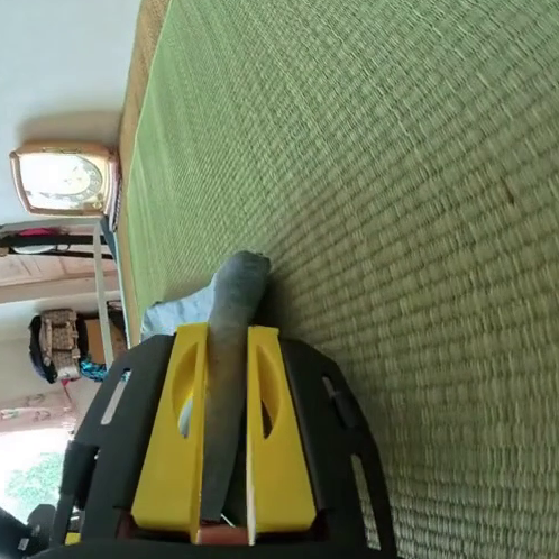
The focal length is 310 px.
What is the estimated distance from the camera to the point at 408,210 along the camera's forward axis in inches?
6.16

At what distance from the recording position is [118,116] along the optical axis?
1.016 metres

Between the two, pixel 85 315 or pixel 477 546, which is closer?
pixel 477 546

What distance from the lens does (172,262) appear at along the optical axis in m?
0.561

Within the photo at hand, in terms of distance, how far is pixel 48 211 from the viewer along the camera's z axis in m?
1.228

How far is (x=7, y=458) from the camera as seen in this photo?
7.912 feet

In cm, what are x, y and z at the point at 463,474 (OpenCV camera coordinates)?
(9.1, 8.5, 11.9)

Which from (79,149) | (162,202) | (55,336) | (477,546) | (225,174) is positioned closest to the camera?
(477,546)

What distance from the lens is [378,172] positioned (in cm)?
17.1

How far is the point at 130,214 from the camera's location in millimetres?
954

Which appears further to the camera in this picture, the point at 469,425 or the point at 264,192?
the point at 264,192

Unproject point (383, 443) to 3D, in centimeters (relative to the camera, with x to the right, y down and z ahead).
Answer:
(6.4, 9.2, 16.4)

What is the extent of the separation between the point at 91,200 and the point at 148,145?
848 millimetres

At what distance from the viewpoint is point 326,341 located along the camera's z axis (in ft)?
0.690

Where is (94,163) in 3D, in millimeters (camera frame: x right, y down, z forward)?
(-709, -493, 1091)

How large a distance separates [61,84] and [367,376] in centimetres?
120.7

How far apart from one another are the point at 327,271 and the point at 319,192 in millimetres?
55

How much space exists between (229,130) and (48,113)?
1.010 m

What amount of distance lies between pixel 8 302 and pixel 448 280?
2.997 metres

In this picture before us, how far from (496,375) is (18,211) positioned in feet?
5.934

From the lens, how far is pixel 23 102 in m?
0.768

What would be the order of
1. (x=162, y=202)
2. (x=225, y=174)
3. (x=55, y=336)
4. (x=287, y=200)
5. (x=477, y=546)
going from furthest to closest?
(x=55, y=336) > (x=162, y=202) > (x=225, y=174) > (x=287, y=200) > (x=477, y=546)

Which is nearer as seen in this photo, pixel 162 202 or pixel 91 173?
pixel 162 202
